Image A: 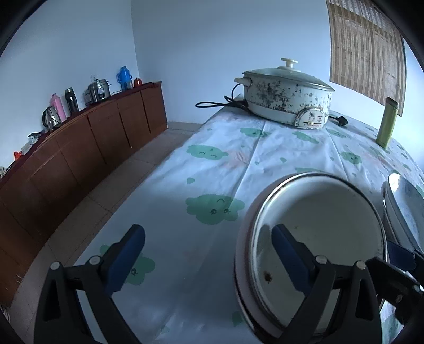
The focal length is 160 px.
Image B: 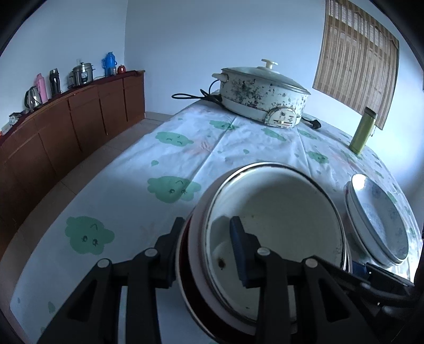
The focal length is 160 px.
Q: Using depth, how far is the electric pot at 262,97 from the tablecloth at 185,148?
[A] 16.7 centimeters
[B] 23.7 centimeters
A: [B] 23.7 centimeters
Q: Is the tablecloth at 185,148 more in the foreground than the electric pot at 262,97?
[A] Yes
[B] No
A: [A] Yes
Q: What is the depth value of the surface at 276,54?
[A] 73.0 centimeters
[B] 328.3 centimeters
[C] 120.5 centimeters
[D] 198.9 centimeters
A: [C] 120.5 centimeters
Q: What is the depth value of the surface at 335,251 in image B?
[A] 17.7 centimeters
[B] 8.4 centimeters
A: [B] 8.4 centimeters
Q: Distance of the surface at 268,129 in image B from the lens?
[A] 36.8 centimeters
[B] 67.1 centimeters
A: [A] 36.8 centimeters
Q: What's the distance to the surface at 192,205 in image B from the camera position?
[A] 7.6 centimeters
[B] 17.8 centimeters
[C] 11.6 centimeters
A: [B] 17.8 centimeters
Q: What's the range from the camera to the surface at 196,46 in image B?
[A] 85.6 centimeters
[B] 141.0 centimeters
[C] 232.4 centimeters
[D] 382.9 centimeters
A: [B] 141.0 centimeters
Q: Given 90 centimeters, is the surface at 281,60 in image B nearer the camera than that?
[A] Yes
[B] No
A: [B] No
